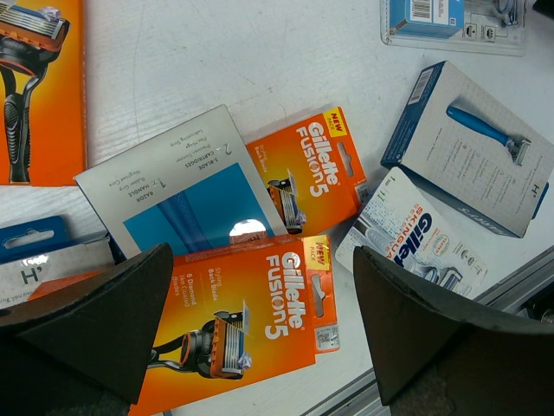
| tool tip to the small orange box located at (308, 165) | 169 millimeters |
| the large orange box located at (248, 316) side relative to gripper (left/right) | left |
| the razor box located at (459, 143) offset from the fingertips along pointing direction | 188 millimeters |
| the razor box located at (459, 143) lateral displacement from the fingertips | 186 millimeters right |
| the large orange box located at (248, 316) z distance from camera | 240 millimeters |
